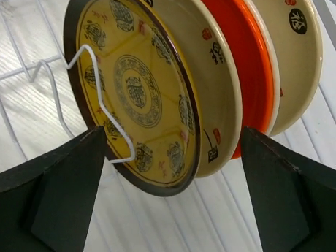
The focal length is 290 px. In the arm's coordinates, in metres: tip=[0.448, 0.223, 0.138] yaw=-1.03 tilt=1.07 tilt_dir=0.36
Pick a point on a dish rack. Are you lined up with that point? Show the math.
Dish rack: pixel (6, 6)
Going straight down, the gripper lands at: (148, 137)
Gap right in the picture ~ -0.113 m
Gap up in the picture ~ 0.115 m
Picture right, in the arm's axes = (cos(yaw), sin(yaw)) = (cos(-1.03), sin(-1.03)) = (0.515, -0.857)
Picture up, in the arm's axes = (-sin(yaw), cos(yaw)) = (0.857, 0.515)
Move = gap right * picture right + gap up * picture up = -0.113 * (0.515, -0.857) + 0.115 * (0.857, 0.515) = (0.040, 0.156) m
Target = tip + move = (0.448, 0.223) + (0.040, 0.156) = (0.488, 0.379) m
Length of the move = sqrt(0.040**2 + 0.156**2) = 0.161 m
Lined up (within 0.02 m)? 0.161 >= 0.02, so no
